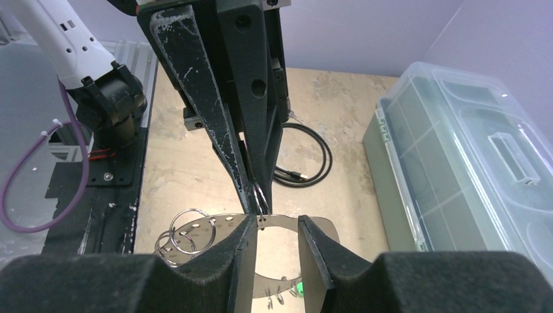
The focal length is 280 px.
how far away is the spot at pixel (473,137) from the camera in this shot -> 39 centimeters
At what distance from the camera does the spot at pixel (533,201) appear? -> 34 centimeters
Please compare the spot at pixel (343,90) and the spot at pixel (505,163) and say which is nearer to the camera. -> the spot at pixel (505,163)
Of the spot at pixel (375,38) and the spot at pixel (257,199), which one is farther from the camera? -> the spot at pixel (375,38)
